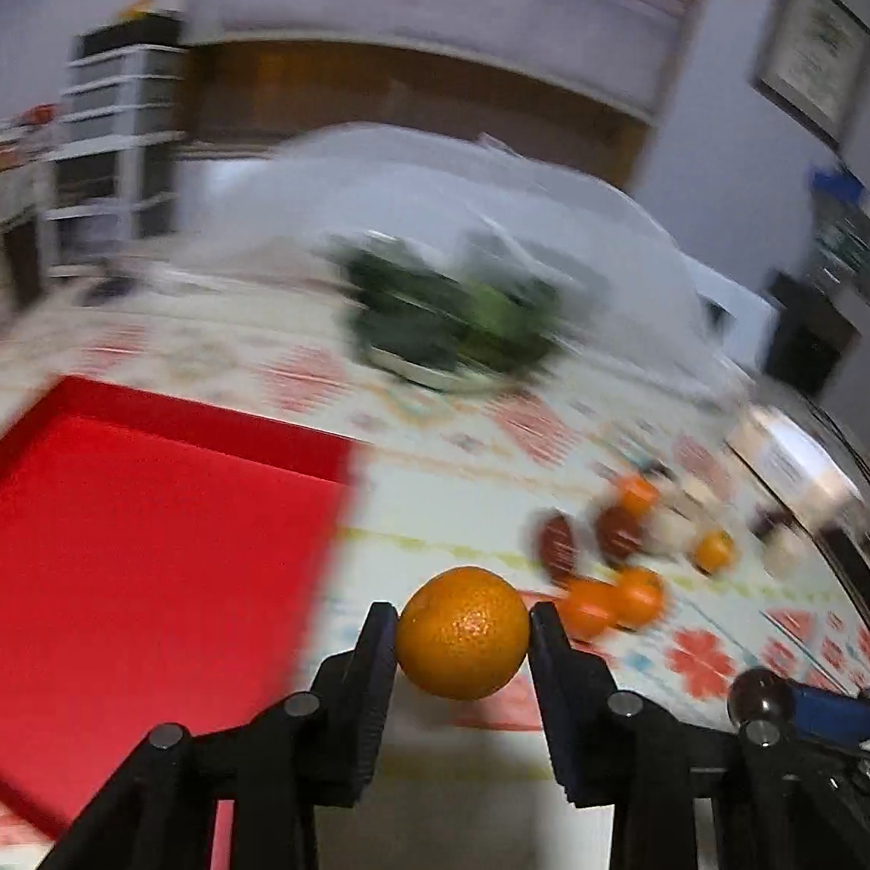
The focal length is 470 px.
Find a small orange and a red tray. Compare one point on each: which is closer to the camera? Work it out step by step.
Small orange: at (465, 628), depth ≈ 10.4 cm
Red tray: at (120, 574), depth ≈ 18.0 cm
Comparison: 10.4 < 18.0
Closer to the camera: small orange
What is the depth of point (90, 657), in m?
0.15
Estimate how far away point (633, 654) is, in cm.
23.4
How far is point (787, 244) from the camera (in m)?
1.23
